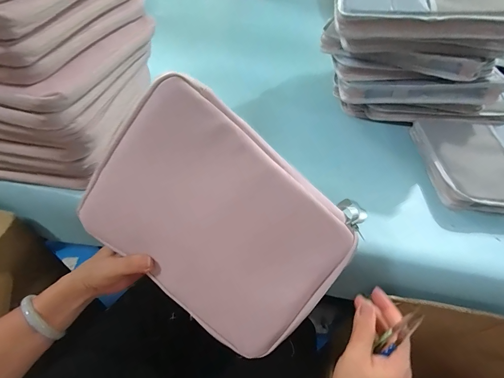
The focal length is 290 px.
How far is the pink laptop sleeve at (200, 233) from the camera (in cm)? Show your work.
Edge pixels: (119, 135), (319, 302)
Physical span ≈ 28.9 cm
Span in pixels = sqrt((319 - 119)^2 + (302 - 135)^2) = 261 px
Depth = focal length * physical span / span in pixels = 290 * 28.9 / 261 = 32.1 cm
